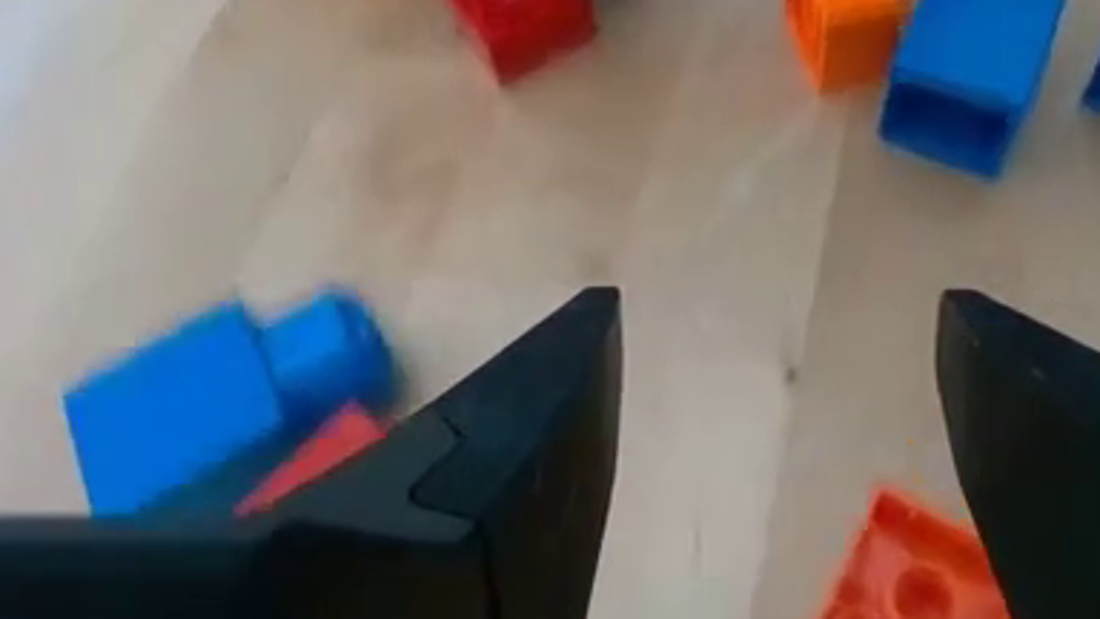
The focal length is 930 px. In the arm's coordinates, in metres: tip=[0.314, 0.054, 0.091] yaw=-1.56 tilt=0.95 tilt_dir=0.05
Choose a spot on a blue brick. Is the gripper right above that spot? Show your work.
Blue brick: pixel (975, 47)
Spot straight below the gripper: (768, 544)
Offset right in the image ≈ 0.051 m
Offset up in the image ≈ 0.098 m
Image right, in the arm's axes = (cos(yaw), sin(yaw)) = (cos(-1.56), sin(-1.56)) = (0.011, -1.000)
Image up, in the arm's axes = (-sin(yaw), cos(yaw)) = (1.000, 0.011)
Move = offset right × image right + offset up × image up = 0.051 × (0.011, -1.000) + 0.098 × (1.000, 0.011) = (0.099, -0.050) m
Goal = tip + move = (0.314, 0.054) + (0.099, -0.050) = (0.413, 0.004) m
Distance to move = √(0.099² + (-0.050)²) = 0.111 m
Lined up (within 0.02 m)? 0.111 ≥ 0.02, so no
